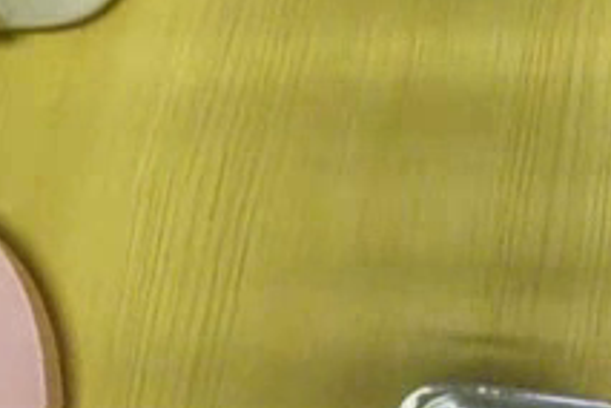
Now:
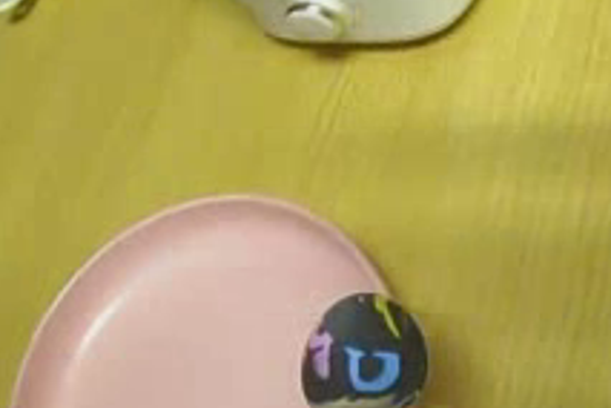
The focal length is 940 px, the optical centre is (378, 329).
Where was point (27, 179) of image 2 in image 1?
out of view
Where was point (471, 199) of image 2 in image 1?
[114, 187]
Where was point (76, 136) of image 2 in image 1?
out of view
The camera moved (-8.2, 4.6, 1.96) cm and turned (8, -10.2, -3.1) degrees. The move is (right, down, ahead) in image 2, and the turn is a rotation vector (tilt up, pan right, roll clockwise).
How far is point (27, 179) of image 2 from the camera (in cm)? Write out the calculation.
Match in image 1: out of view, so can't triangulate
Depth ≈ 53.0 cm
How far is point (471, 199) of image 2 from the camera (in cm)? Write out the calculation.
Match in image 1: (114, 187)
Lens distortion: too large to triangulate
Depth ≈ 40.7 cm
